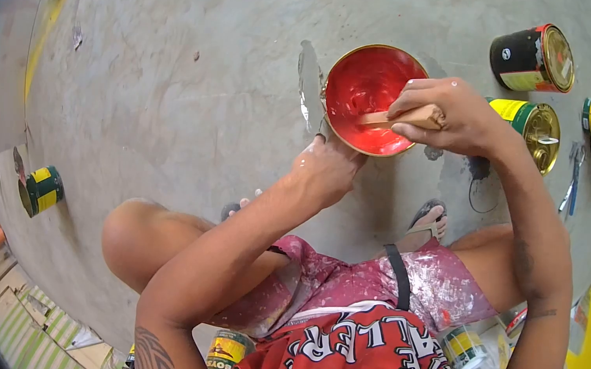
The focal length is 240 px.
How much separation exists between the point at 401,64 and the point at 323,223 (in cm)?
39.2

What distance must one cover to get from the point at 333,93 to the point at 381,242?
41.2 cm

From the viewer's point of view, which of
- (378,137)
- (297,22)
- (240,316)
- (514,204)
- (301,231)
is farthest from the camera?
(301,231)

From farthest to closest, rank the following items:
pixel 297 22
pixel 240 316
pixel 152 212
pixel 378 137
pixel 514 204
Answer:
pixel 297 22 → pixel 378 137 → pixel 240 316 → pixel 152 212 → pixel 514 204

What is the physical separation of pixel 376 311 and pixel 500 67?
62.7 centimetres

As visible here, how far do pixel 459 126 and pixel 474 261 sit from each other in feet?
0.885

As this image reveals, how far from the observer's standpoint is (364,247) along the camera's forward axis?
606mm

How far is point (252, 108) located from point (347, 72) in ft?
0.769

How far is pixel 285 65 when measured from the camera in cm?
47.5

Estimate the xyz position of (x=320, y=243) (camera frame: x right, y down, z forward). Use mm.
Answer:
(60, 149, 593)

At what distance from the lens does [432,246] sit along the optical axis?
0.412 metres

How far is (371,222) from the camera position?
22.80 inches

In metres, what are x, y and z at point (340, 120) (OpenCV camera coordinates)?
(0.074, -0.107, 0.384)

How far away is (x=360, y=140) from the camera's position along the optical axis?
38.7 centimetres

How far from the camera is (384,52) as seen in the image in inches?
13.43

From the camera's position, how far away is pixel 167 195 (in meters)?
0.601

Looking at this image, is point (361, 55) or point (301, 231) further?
point (301, 231)

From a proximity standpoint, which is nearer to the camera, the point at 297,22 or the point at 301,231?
the point at 297,22

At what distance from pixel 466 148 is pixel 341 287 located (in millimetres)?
312

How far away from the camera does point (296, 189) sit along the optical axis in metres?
0.263

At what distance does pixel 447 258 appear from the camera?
34.0 cm

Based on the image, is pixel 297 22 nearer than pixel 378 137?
No

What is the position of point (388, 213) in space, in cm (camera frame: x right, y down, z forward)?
(23.1, 7.6, 56.7)
